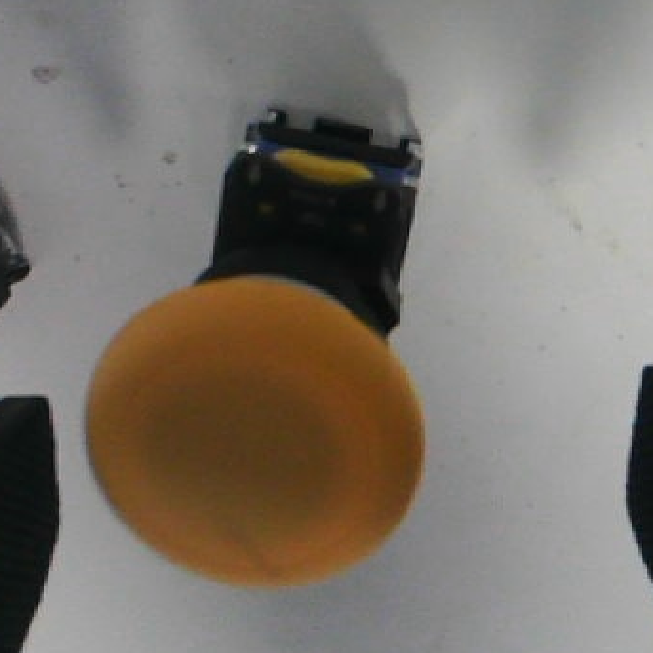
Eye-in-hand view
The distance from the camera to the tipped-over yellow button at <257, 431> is 10.3 cm.
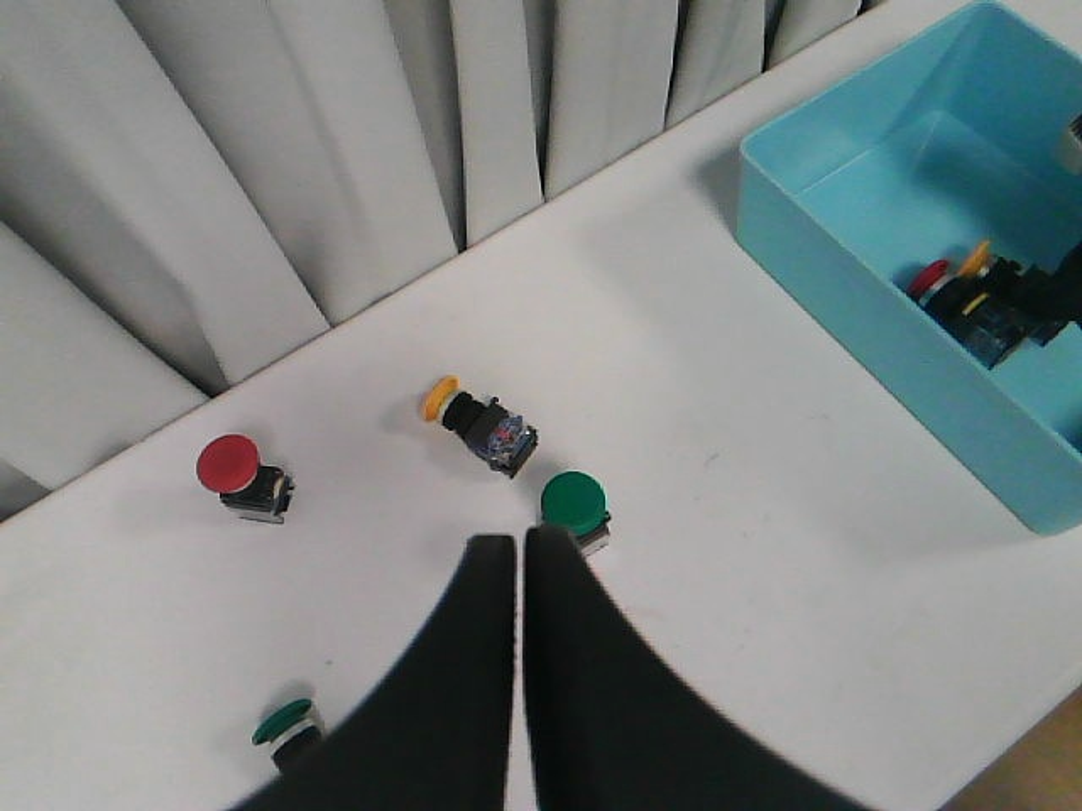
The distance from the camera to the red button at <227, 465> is 51.8 cm.
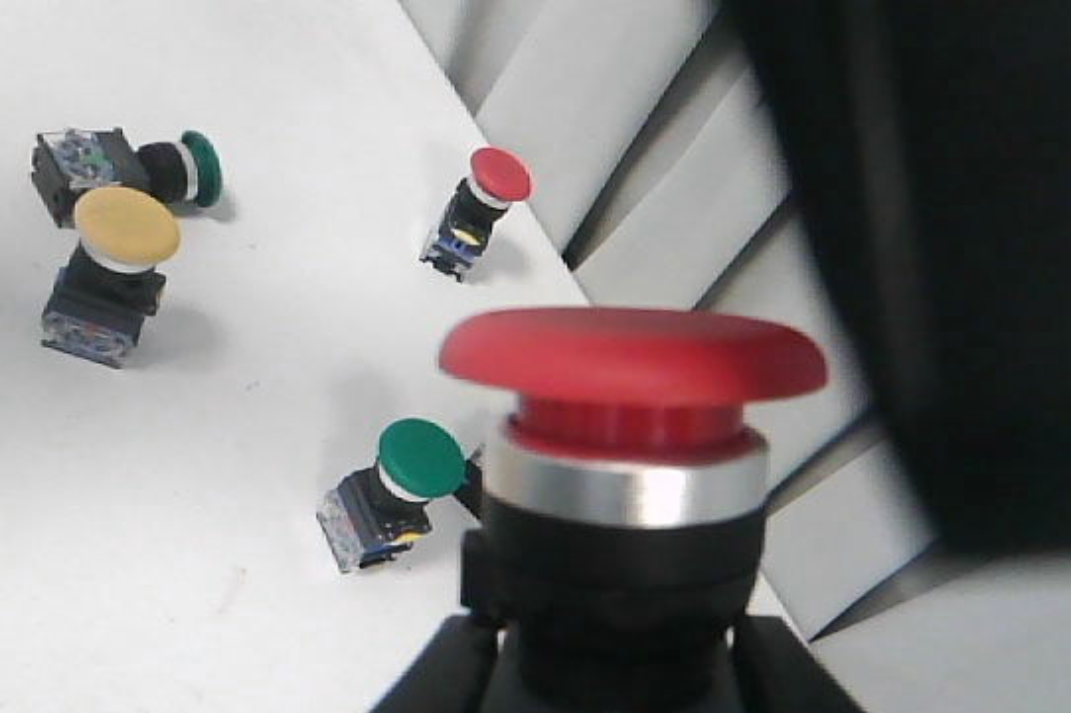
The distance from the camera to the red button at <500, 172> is 55.7 cm.
